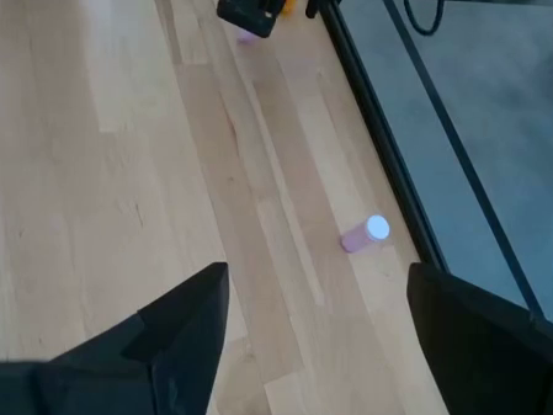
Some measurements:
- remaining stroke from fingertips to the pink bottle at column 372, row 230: 0.290 metres
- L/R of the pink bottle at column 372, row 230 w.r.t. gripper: Right
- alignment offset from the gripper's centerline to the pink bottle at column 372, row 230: Right 0.088 metres and down 0.102 metres
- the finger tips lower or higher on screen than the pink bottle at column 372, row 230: Lower
